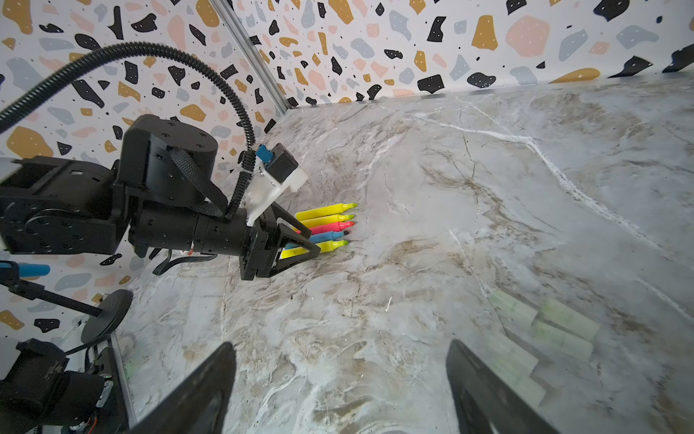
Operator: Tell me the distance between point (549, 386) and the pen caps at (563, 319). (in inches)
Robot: About 2.1 inches.
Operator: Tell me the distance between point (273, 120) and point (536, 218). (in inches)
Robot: About 32.2 inches.
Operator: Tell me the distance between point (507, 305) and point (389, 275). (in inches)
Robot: About 5.0 inches.
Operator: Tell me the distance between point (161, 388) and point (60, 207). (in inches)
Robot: About 12.1 inches.
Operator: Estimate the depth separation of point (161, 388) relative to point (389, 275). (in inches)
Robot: About 2.1 inches.
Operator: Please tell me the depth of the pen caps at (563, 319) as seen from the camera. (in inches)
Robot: About 8.3 inches.
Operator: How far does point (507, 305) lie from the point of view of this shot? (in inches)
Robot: About 9.1 inches.
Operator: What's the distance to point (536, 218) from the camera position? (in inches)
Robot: About 10.8 inches.
